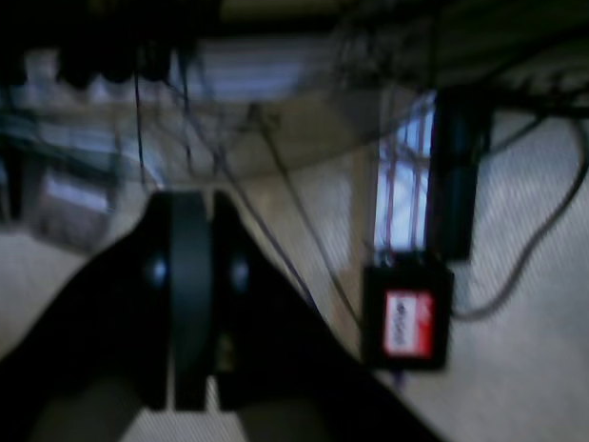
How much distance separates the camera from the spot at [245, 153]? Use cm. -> 52.3
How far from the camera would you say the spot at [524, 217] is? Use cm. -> 55.8
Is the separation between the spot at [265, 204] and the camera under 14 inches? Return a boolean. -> false
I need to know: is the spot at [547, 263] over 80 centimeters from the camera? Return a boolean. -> false
